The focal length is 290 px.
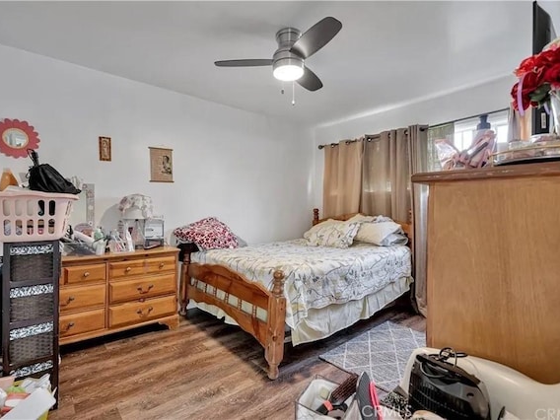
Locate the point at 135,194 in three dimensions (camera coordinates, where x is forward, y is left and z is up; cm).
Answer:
(298, 150, 16)

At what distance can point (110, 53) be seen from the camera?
250 centimetres

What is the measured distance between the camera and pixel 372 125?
4.22m

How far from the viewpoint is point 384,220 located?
366 centimetres

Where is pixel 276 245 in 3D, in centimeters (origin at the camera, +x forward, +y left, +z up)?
(371, 5, -46)

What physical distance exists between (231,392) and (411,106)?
372 cm

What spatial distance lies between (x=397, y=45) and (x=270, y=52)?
105 cm

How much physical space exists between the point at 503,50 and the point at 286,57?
190 cm

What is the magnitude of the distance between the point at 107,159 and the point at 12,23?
121cm

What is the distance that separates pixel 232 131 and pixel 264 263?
216cm

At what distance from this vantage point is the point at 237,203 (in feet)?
12.9

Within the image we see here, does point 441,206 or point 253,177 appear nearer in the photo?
point 441,206

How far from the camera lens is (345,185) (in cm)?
440

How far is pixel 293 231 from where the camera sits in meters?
4.68

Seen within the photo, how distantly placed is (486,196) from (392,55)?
2251 millimetres

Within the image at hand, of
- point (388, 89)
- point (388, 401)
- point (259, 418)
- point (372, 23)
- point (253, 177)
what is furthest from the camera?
point (253, 177)

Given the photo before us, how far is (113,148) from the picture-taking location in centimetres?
294

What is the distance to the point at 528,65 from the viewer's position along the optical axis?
0.84 m

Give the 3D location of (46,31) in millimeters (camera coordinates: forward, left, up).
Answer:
(2169, 1784, 1367)

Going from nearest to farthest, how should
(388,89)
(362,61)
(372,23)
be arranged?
(372,23)
(362,61)
(388,89)

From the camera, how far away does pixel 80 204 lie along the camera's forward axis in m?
2.73

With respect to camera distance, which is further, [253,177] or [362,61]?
[253,177]

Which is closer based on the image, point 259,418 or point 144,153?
point 259,418
